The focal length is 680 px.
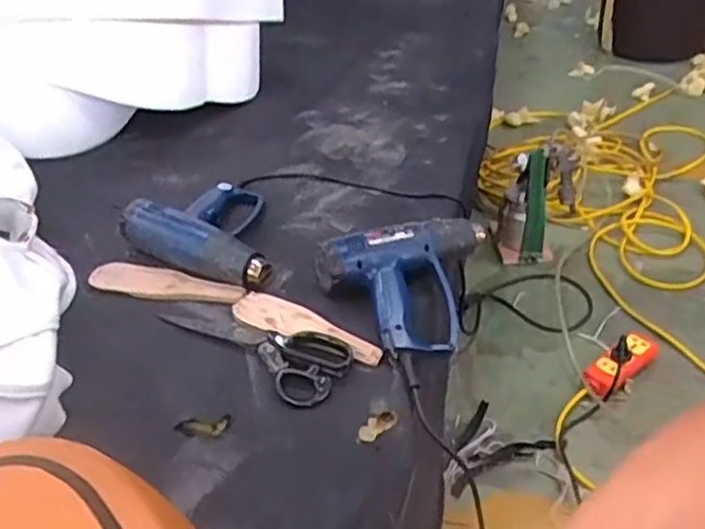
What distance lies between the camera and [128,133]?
1366 millimetres

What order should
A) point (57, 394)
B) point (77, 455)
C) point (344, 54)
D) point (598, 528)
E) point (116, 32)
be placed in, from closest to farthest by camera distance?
point (598, 528), point (77, 455), point (57, 394), point (116, 32), point (344, 54)

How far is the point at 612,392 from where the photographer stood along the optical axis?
3.827 ft

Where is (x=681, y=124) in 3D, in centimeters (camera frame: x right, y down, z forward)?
(92.6, -39.4, 192.6)

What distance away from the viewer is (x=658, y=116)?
1959mm

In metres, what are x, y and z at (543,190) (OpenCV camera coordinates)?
(0.427, -0.164, 1.527)

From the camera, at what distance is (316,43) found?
5.255 ft

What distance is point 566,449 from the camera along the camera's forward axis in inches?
42.86

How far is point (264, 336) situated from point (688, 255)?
104.7 cm

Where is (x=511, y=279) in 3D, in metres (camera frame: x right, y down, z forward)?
(0.339, 0.032, 1.461)

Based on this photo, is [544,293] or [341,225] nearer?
[341,225]

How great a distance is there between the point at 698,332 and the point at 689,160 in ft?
1.849

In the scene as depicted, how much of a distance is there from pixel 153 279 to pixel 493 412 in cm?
64.7

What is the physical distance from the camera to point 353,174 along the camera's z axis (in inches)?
46.85

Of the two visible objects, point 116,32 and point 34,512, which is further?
point 116,32

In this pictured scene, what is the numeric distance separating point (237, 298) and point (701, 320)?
37.83 inches

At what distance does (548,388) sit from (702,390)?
256 millimetres

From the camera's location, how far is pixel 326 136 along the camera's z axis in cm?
131.1

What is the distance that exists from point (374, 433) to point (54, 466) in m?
0.346

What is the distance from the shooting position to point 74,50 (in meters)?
1.374

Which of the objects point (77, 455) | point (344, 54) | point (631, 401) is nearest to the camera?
point (77, 455)

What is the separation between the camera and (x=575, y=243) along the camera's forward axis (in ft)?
5.021

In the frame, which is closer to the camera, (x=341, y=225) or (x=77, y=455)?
(x=77, y=455)
